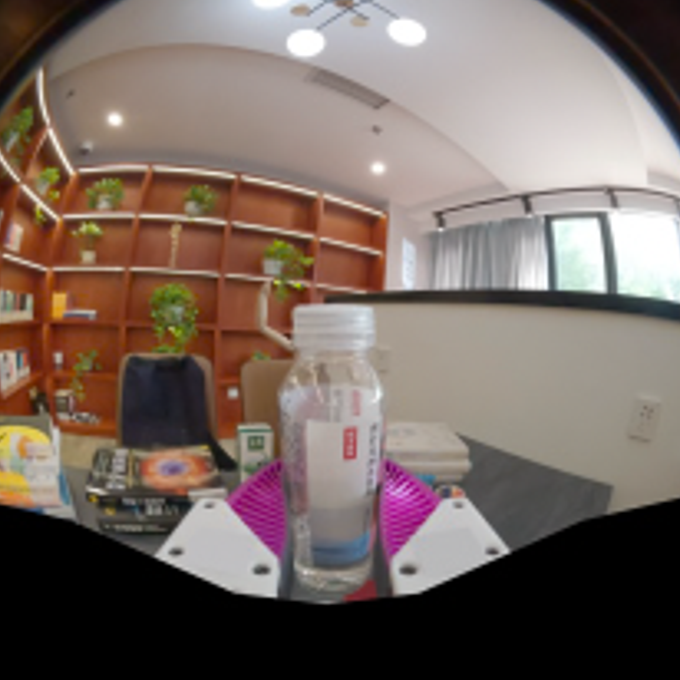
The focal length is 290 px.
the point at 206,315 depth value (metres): 2.2
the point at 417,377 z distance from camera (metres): 0.9
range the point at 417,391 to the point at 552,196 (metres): 2.3
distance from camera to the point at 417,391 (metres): 0.9
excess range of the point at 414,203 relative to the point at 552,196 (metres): 1.1
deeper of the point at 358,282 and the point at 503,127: point at 358,282
